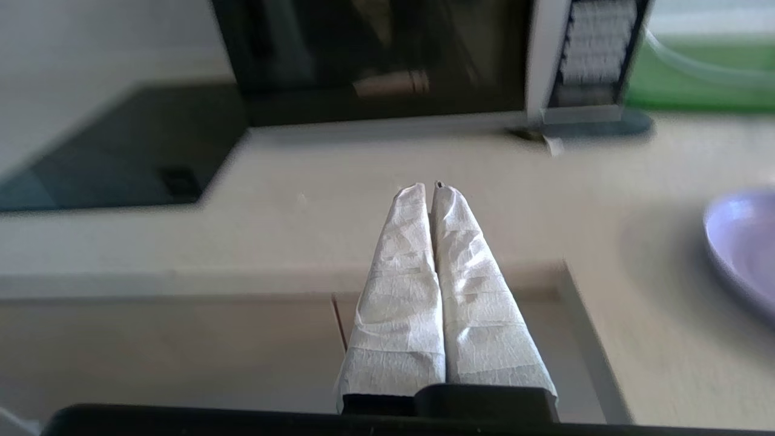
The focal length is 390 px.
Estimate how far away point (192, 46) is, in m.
0.819
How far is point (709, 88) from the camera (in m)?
0.562
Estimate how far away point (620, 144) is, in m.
0.497
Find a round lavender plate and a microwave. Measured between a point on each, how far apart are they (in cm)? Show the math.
Round lavender plate: pixel (741, 214), depth ≈ 36.1 cm
Microwave: pixel (517, 62), depth ≈ 45.8 cm
Offset across the image ≈ 25.4 cm
Depth offset = 45.8 - 36.1 = 9.7 cm
Total distance = √(offset across the image² + depth offset²) = √(25.4² + 9.7²) = 27.2 cm
